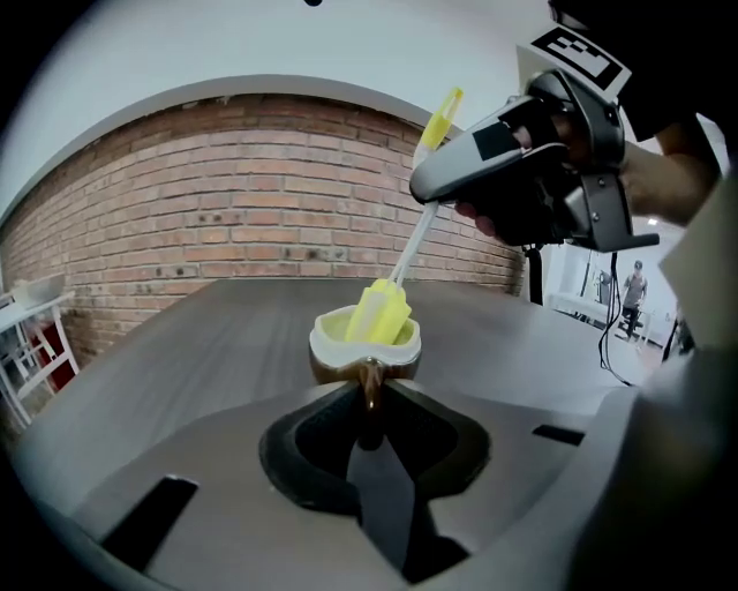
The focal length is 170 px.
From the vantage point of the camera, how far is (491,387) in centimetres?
16.6

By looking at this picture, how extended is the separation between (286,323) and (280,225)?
41.3 centimetres

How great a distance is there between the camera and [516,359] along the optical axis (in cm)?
21.7

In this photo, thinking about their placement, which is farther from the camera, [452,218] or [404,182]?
[452,218]

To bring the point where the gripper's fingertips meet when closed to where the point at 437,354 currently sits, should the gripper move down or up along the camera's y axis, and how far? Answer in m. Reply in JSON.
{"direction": "down", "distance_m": 0.032}

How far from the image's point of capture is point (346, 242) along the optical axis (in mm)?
621

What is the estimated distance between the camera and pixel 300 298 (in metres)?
0.400

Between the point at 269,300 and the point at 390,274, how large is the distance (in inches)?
18.89

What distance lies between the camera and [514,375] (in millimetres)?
182

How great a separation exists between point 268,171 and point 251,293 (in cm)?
41.6

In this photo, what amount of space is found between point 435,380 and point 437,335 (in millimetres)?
119

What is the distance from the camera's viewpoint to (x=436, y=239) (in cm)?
74.9

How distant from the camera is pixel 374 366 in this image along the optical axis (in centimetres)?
10.1

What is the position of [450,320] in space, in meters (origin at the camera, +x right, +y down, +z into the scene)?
(0.173, 0.056, 0.357)

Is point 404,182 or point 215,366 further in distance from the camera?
point 404,182

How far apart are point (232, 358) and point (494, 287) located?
1.289m

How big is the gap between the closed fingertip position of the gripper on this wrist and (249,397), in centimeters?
12.7

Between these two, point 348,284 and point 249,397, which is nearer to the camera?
point 249,397

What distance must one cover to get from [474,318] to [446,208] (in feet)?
1.907

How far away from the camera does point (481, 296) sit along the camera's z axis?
2.003 feet

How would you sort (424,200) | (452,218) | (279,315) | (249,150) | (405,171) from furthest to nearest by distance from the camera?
(452,218) > (405,171) > (249,150) > (279,315) > (424,200)

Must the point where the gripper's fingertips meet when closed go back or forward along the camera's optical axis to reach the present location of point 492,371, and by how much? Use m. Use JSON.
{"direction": "forward", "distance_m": 0.084}

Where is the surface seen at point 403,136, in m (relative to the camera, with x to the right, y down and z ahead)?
(0.132, -0.649, 0.561)

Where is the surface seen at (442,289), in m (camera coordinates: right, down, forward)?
(0.275, -0.022, 0.640)

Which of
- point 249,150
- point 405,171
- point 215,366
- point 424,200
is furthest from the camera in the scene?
point 405,171

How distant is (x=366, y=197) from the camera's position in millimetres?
597

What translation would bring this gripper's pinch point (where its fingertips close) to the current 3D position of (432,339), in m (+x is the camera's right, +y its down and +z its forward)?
(0.094, 0.021, 0.161)
